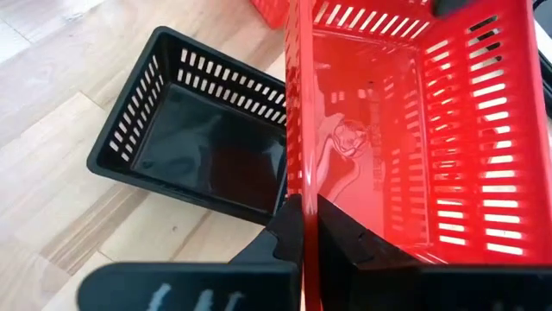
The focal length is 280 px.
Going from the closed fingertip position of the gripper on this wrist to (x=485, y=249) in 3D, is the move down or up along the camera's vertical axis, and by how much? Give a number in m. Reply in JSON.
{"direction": "down", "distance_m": 0.027}

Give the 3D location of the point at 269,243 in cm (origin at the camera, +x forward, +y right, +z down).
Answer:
(6.6, -0.2, 2.0)

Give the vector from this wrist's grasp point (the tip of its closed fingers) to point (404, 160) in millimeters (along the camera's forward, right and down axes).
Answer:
(58, 66, -17)

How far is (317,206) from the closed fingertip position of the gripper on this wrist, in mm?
19

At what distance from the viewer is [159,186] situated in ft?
0.561

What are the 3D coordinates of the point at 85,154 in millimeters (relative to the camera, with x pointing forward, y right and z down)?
(206, -141, -3)

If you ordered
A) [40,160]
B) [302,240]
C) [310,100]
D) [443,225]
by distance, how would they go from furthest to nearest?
[40,160] → [443,225] → [310,100] → [302,240]

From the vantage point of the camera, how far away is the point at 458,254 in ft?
0.491

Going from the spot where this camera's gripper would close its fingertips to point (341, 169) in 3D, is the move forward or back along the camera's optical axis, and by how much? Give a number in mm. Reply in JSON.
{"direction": "forward", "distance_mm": 49}

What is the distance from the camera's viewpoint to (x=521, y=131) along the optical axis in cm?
13.0

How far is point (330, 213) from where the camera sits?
0.085 metres

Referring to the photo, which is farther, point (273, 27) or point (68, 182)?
point (273, 27)

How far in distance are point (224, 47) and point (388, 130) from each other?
0.592ft

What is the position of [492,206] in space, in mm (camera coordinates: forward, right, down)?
(138, 108, 24)

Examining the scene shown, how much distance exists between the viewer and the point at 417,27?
6.43 inches

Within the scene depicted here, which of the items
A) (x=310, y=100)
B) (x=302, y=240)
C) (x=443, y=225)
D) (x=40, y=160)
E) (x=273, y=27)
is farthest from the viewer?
(x=273, y=27)

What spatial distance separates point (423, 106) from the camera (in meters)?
0.173

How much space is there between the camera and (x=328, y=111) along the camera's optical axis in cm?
16.0

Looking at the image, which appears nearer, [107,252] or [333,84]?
[333,84]

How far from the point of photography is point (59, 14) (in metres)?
0.222

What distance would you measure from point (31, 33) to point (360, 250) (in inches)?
10.99

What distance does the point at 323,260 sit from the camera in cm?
8.2

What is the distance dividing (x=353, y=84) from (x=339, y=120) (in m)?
0.024

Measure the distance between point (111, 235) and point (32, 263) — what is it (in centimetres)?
4.6

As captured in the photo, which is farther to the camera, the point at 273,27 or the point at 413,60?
the point at 273,27

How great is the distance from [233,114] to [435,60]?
162 millimetres
